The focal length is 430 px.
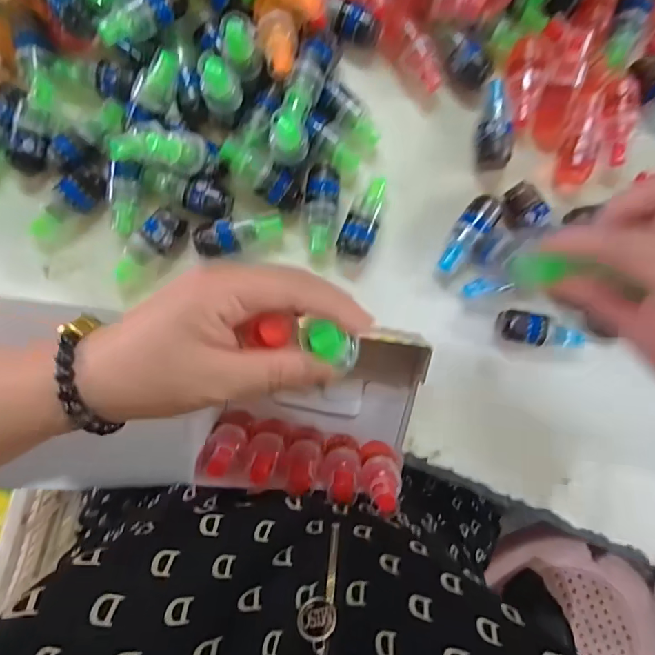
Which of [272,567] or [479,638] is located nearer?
[479,638]

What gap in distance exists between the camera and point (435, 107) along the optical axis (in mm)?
407

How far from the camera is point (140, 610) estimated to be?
0.187 metres

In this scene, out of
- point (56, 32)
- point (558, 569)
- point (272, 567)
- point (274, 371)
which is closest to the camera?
point (274, 371)

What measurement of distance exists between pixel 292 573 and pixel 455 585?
0.287 feet

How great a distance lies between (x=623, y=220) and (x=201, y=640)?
0.908 ft

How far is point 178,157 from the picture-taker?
0.341 m

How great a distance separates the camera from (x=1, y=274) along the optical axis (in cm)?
38.4

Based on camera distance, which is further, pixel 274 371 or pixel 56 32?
pixel 56 32

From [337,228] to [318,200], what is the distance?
30 millimetres

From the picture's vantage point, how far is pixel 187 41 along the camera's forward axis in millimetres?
381

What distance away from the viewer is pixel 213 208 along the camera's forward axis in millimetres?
370

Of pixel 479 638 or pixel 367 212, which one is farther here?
pixel 367 212

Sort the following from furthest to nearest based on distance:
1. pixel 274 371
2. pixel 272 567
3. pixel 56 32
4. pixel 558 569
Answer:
pixel 558 569, pixel 56 32, pixel 272 567, pixel 274 371

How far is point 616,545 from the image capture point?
0.403 m

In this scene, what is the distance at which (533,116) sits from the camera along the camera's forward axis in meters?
0.396

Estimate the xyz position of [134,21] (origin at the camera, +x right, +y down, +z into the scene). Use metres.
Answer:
(-0.156, -0.247, 0.346)

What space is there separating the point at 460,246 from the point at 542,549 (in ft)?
1.769

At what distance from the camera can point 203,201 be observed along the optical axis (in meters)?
0.367

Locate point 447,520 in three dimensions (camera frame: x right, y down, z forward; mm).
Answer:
(125, 201, 448)

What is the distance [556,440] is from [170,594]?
0.356m

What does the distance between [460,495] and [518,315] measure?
0.211 m

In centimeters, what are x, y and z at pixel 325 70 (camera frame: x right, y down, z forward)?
(-0.1, -21.4, 35.7)
